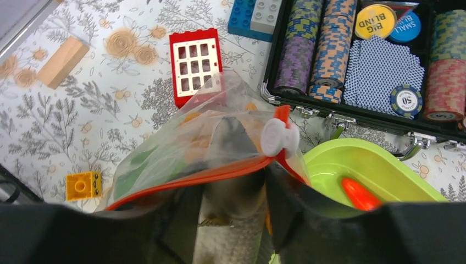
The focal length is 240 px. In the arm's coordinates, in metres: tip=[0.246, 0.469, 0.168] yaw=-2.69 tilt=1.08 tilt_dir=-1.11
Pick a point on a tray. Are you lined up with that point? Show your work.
Tray: at (427, 132)
Going straight down, the gripper lands at: (233, 163)
Error right in the picture ≈ 0.224 m
Error up in the picture ≈ 0.046 m
Picture right, in the arm's axes = (cos(yaw), sin(yaw)) = (cos(-2.69), sin(-2.69)) = (-0.900, -0.436)
Picture up, in the arm's axes = (-sin(yaw), cos(yaw)) = (0.436, -0.900)
Move = error right × picture right + error up × picture up = 0.224 × (-0.900, -0.436) + 0.046 × (0.436, -0.900) = (-0.182, -0.139) m
New position = tip + move = (0.246, 0.469) + (-0.182, -0.139) = (0.064, 0.330) m
Length of the move = √((-0.182)² + (-0.139)²) = 0.229 m
Lined up (within 0.02 m)? 0.229 ≥ 0.02, so no
